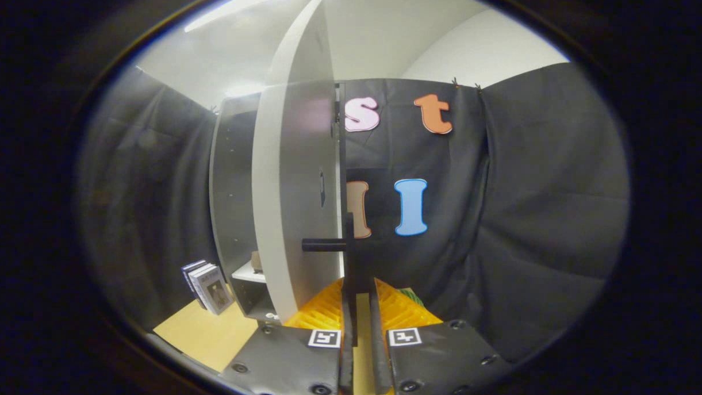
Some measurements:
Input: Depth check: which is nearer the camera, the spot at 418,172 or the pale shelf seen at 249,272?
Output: pale shelf seen at 249,272
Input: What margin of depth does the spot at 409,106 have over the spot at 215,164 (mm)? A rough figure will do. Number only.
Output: 414
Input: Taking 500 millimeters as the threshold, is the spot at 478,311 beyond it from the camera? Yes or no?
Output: Yes
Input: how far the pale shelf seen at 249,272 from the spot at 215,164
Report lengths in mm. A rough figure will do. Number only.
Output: 379
